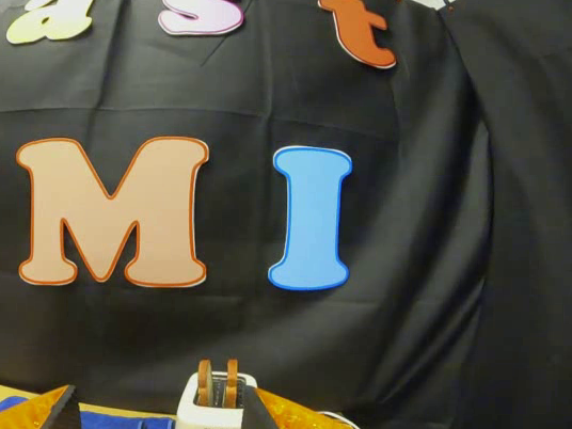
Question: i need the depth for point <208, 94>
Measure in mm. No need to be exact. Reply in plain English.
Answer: I'd say 657mm.

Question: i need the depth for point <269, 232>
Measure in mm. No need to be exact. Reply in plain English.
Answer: I'd say 652mm.

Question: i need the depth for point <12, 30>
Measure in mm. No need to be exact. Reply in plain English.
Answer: I'd say 561mm.

